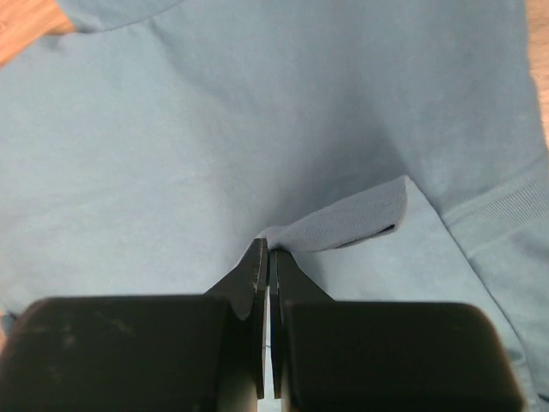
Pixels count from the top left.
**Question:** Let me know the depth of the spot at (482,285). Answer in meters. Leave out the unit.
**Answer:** 0.192

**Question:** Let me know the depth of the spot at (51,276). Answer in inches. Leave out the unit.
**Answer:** 15.1

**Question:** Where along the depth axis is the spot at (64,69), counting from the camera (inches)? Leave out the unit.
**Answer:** 9.7

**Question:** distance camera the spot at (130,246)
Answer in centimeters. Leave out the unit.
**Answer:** 30.2

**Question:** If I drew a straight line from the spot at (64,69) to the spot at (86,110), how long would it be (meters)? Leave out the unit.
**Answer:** 0.031

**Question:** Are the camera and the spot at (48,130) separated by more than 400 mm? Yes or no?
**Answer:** No

